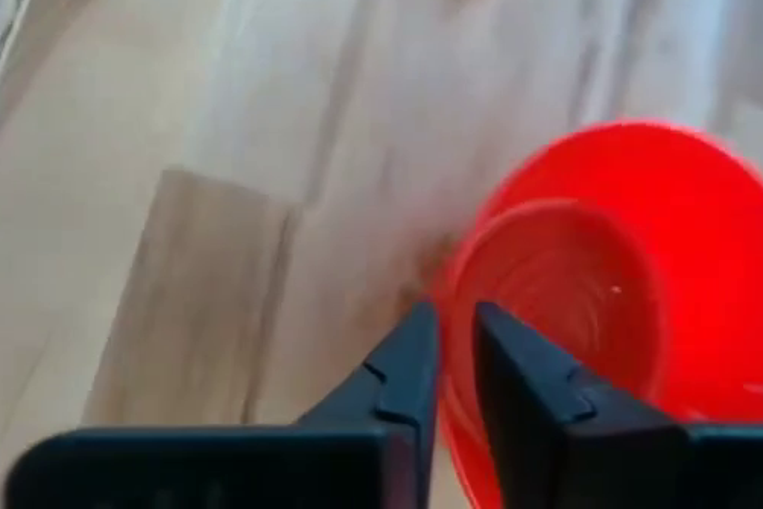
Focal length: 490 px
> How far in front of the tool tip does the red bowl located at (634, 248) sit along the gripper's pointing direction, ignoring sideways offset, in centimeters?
~4.4 centimeters
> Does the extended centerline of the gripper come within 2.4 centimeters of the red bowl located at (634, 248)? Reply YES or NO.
NO
